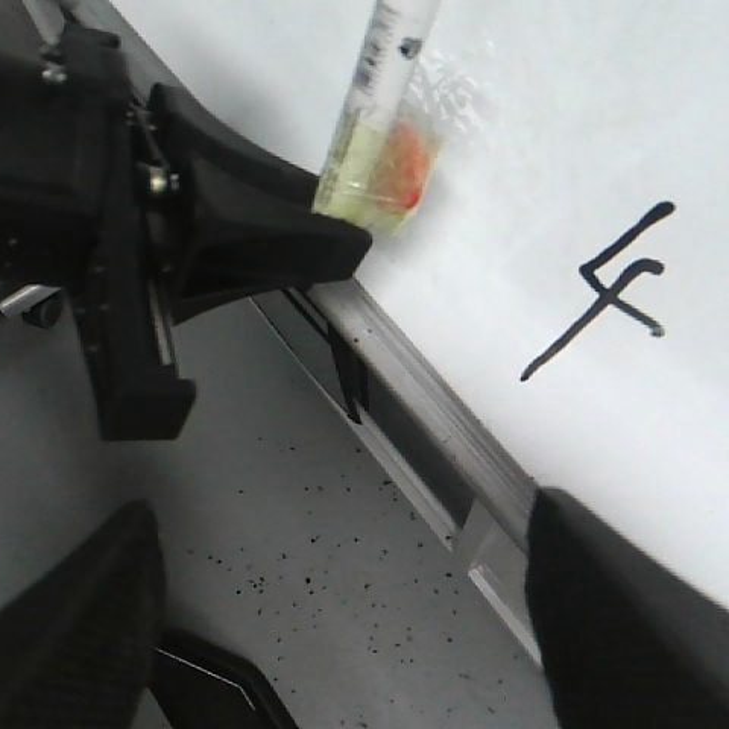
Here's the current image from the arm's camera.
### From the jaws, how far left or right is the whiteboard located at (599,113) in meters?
right by 0.080 m

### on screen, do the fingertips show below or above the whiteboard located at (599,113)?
below

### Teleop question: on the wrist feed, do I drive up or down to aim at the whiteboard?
up

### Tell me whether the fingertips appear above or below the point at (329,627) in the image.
above

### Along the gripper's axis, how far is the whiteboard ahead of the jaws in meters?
0.145 m

